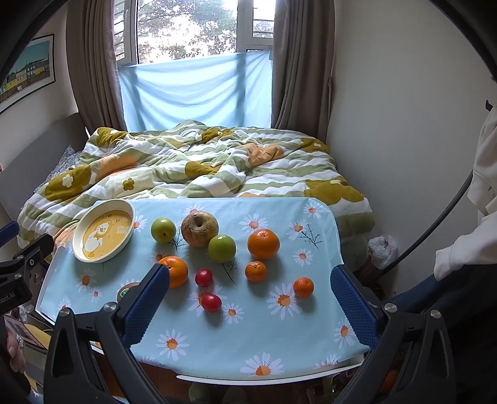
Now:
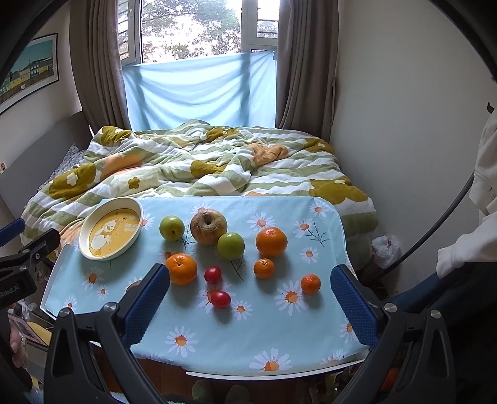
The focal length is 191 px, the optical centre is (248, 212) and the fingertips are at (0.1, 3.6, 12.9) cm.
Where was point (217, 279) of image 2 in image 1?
[208, 282]
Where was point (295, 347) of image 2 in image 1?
[287, 351]
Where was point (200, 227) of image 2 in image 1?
[191, 229]
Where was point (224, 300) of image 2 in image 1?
[215, 303]
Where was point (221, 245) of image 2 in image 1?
[212, 248]
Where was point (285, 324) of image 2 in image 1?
[277, 328]
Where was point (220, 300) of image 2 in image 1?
[211, 303]
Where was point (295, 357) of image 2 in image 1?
[287, 362]
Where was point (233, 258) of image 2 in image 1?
[224, 260]
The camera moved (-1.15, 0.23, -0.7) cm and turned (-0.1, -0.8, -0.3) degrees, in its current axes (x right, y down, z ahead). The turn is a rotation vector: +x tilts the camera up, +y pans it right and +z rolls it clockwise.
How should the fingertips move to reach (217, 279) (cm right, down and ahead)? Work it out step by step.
In image 1: (208, 282)
Lens distortion: small
With the camera's turn undone = (208, 282) rotated by (0.1, 0.8, 0.3) degrees = (210, 281)
Parallax in x = 210 - 217 = -7 px, too small to triangulate
Depth ≈ 31.4 cm
Right of the camera ≈ -5.4 cm
Down from the camera ≈ 11.5 cm
Offset = (right, down, depth) - fingertips = (-5.4, 11.5, 31.4) - (0.1, 3.6, 12.9) = (-5.5, 7.9, 18.5) cm
Between the fingers? no
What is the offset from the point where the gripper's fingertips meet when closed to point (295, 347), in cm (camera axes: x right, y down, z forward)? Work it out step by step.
In image 1: (287, 351)
Lens distortion: too large to triangulate
Depth ≈ 24.0 cm
Right of the camera ≈ 7.3 cm
Down from the camera ≈ 21.2 cm
Offset = (right, down, depth) - fingertips = (7.3, 21.2, 24.0) - (0.1, 3.6, 12.9) = (7.2, 17.6, 11.1) cm
Between the fingers? no
